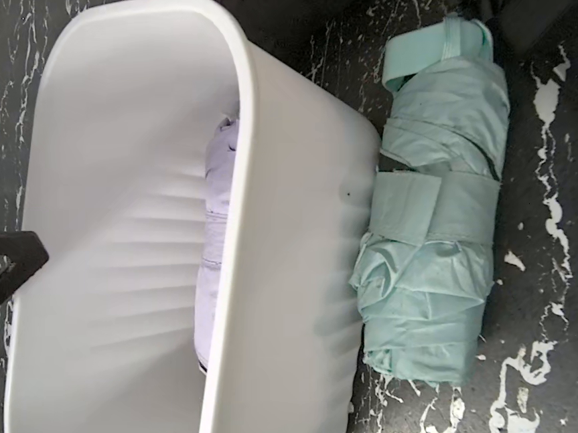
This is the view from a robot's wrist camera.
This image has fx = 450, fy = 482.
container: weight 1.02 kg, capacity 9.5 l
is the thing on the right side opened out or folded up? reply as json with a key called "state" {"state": "folded up"}
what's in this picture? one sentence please a white plastic bin with a lavender folded umbrella inside it, next to a mint green folded umbrella on a black surface with white marbling.
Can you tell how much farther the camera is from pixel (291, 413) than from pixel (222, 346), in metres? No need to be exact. 0.05
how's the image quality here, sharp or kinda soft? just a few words a bit soft, low detail
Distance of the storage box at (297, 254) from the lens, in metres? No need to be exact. 0.19
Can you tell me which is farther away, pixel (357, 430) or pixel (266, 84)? pixel (357, 430)
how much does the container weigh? 1.02 kg
